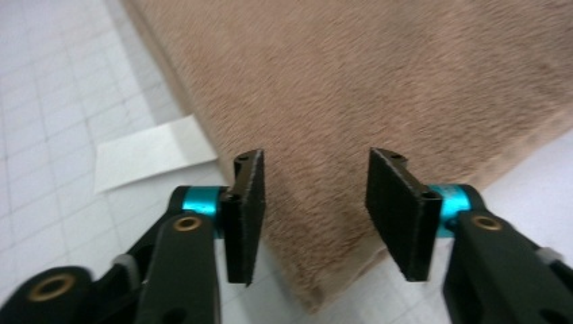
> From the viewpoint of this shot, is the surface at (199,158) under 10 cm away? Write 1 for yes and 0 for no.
0
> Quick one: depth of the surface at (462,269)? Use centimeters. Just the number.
6.6
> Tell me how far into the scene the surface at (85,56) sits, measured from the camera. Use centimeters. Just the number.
20.5
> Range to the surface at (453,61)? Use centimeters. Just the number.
16.3
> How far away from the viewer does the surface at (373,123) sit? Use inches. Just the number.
5.7
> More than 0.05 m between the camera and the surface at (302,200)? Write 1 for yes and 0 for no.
1
